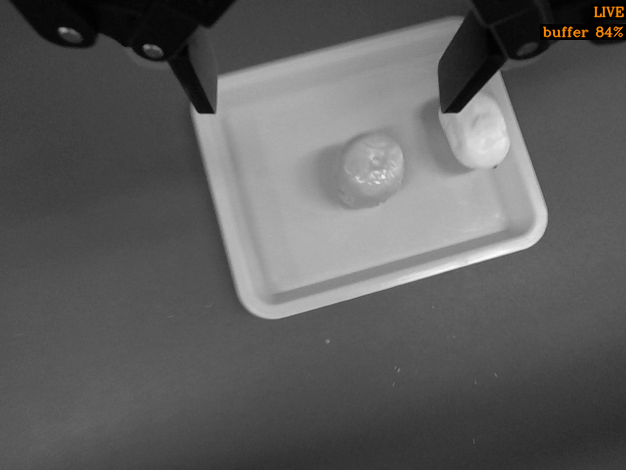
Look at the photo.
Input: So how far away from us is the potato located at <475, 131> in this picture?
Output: 38.4 centimetres.
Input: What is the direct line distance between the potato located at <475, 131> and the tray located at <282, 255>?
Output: 23.9 centimetres.
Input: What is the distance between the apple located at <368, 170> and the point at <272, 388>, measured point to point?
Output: 25.0 centimetres.
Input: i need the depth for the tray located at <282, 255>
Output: 41.8 centimetres.
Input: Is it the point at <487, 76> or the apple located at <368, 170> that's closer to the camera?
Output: The point at <487, 76>.
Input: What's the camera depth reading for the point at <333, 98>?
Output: 43.5 centimetres.
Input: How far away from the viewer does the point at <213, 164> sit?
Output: 40.0 centimetres.
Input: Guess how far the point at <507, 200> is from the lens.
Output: 42.3 centimetres.
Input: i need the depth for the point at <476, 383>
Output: 40.7 centimetres.
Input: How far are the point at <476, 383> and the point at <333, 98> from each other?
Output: 35.4 centimetres.
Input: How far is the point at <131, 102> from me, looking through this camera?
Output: 43.7 centimetres.
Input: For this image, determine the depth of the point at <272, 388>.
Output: 40.6 centimetres.
